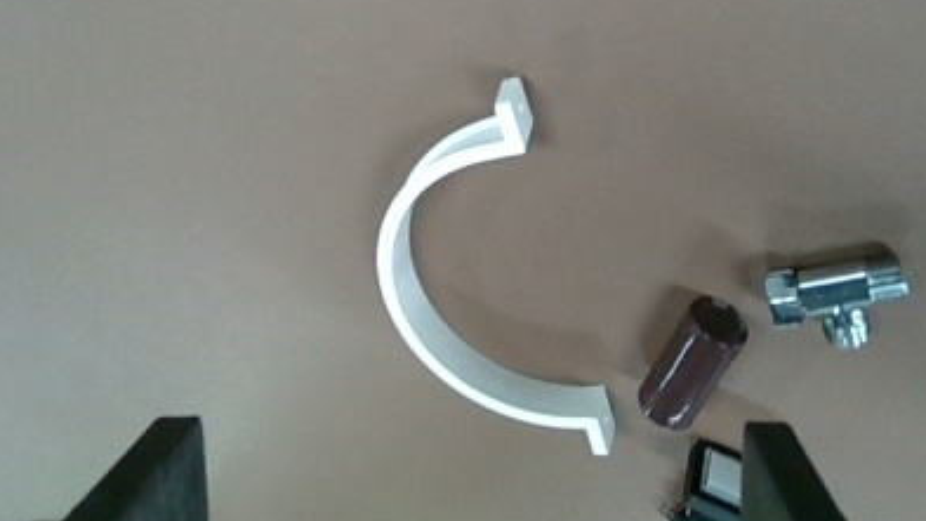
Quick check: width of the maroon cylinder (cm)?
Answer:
2.7 centimeters.
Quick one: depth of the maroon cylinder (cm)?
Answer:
40.8 centimeters.
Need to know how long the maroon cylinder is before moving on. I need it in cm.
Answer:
6.6 centimeters.
